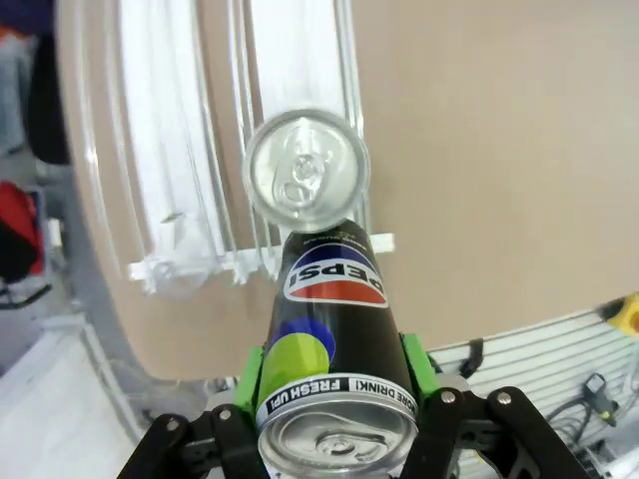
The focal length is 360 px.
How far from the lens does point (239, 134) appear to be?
0.945 feet

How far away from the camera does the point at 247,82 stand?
0.273 m

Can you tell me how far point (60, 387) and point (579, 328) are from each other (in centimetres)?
169.7

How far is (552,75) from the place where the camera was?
27.2 cm

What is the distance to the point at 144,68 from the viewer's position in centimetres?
25.9

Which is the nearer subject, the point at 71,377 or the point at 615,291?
the point at 615,291

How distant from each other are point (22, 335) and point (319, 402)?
2.031 meters

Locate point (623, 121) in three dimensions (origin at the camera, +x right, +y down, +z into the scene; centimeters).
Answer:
(33.7, -13.8, 28.4)

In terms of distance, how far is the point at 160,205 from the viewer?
11.83 inches

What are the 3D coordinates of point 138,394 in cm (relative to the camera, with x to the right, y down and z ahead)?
(-85.2, 70.0, 145.4)

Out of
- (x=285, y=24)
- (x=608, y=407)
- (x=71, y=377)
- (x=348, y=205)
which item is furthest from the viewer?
(x=71, y=377)

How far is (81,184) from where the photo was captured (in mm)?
294

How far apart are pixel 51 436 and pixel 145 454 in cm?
150.7

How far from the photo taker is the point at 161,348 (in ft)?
1.172

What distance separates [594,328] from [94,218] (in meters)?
0.794

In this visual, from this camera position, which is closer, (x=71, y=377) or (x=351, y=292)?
(x=351, y=292)

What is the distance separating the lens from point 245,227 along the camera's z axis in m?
0.315
